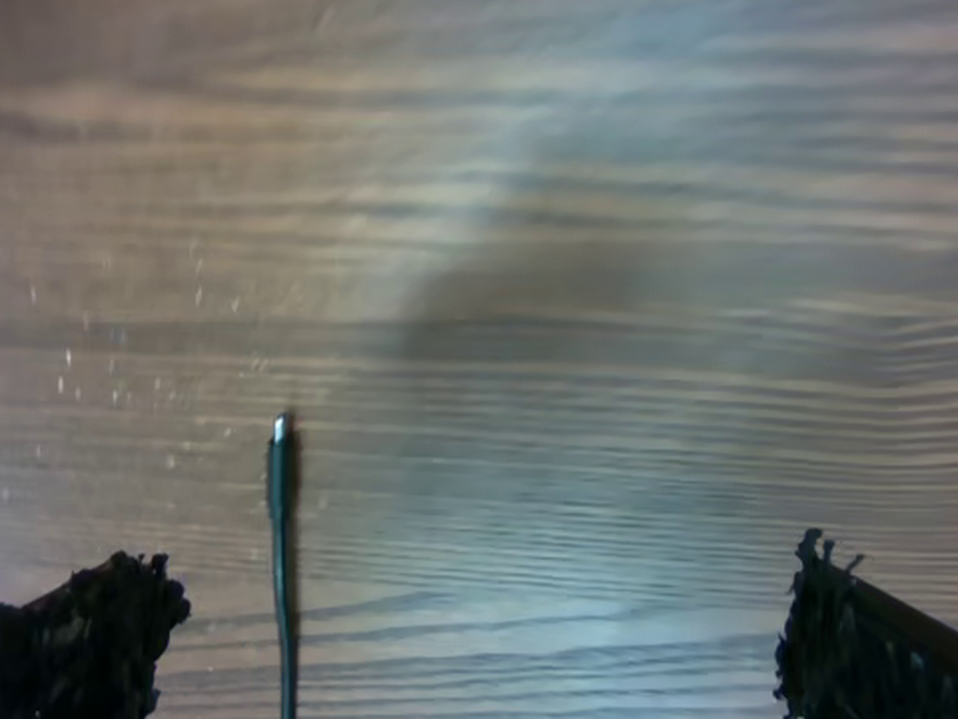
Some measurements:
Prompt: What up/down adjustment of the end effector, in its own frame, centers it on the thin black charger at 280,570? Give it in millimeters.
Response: Shift 84 mm down.

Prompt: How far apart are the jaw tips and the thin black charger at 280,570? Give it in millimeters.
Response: I'd put it at 145 mm.

